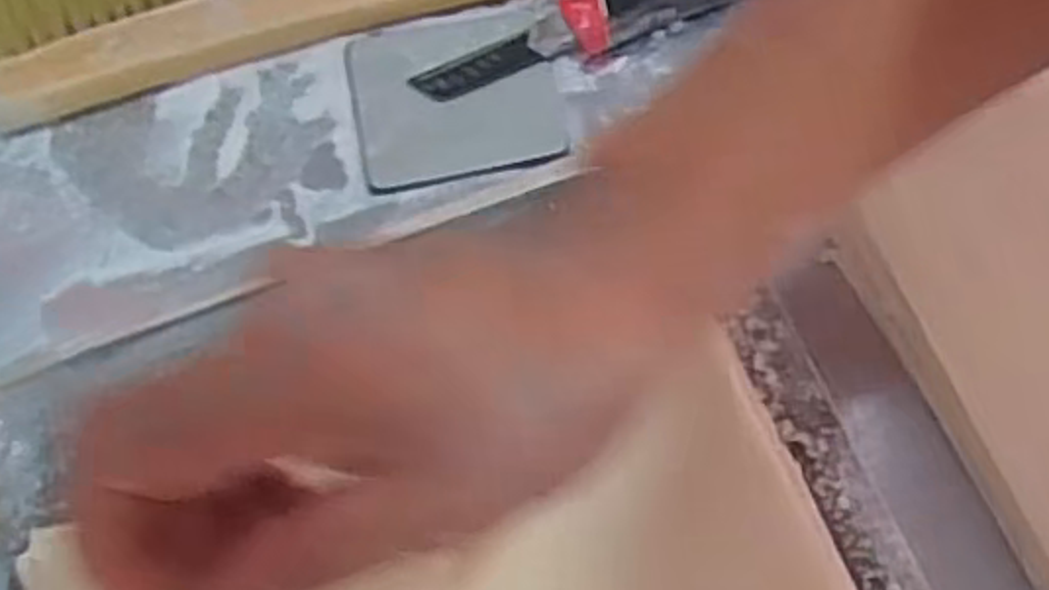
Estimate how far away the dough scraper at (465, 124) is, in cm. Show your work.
Endpoints: (352, 116), (555, 74)
True size ~ 8.7 cm
Size in the image = sqrt((555 - 352)**2 + (116 - 74)**2) = 207 px
Focal length ~ 1170 px
Depth = focal length * true size / size in the image = 1170 * 8.7 / 207 = 49.2 cm
